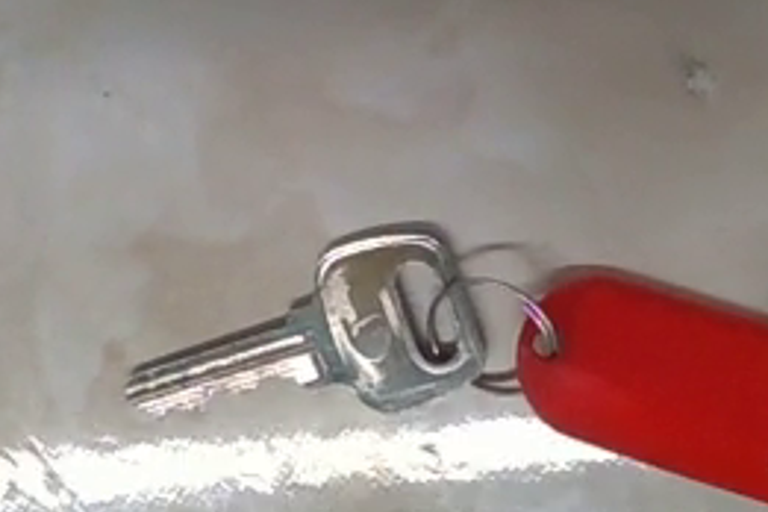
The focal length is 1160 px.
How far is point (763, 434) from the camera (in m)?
0.15
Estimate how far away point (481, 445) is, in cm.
16.4
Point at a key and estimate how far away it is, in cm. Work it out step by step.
Position in the image: (369, 333)
Edge pixels: (141, 409), (467, 289)
Size in pixels = √((467 - 141)² + (409 - 289)²) = 347 px
Actual size ≈ 5.2 cm
Distance = focal length × actual size / size in pixels = 1160 × 5.2 / 347 = 17.4 cm
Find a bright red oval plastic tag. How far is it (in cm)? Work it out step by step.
Position in the image: (701, 389)
Edge pixels: (677, 471), (727, 307)
Size in pixels = √((727 - 677)² + (471 - 307)²) = 171 px
Actual size ≈ 2.2 cm
Distance = focal length × actual size / size in pixels = 1160 × 2.2 / 171 = 14.9 cm
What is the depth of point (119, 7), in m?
0.16
